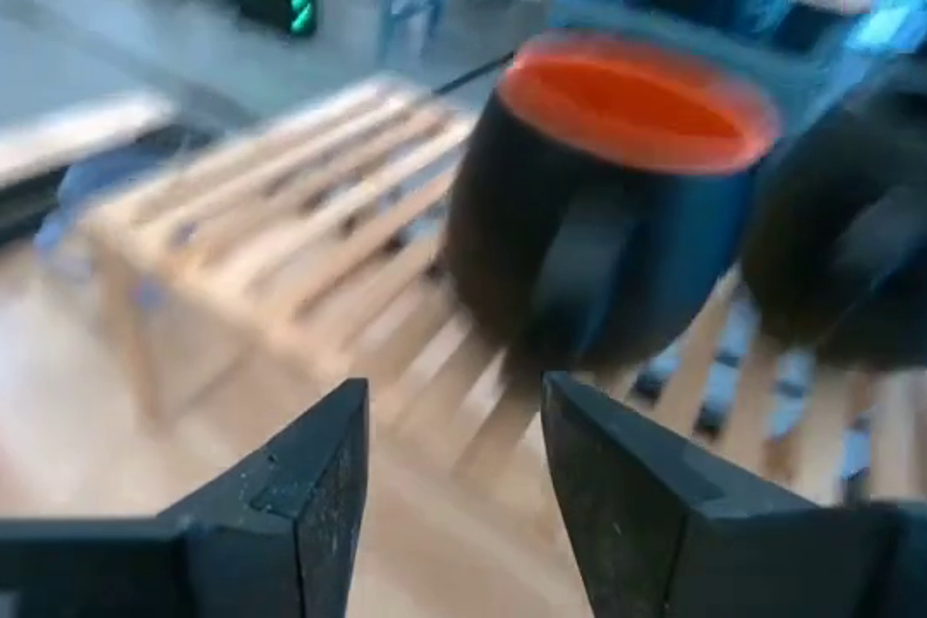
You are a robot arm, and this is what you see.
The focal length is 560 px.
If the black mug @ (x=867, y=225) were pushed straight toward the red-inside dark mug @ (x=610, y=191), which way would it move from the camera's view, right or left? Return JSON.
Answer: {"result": "left"}
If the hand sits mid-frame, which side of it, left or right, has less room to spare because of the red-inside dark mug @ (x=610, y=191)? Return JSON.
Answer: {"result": "right"}
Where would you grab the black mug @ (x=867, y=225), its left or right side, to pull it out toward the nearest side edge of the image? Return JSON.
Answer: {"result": "right"}
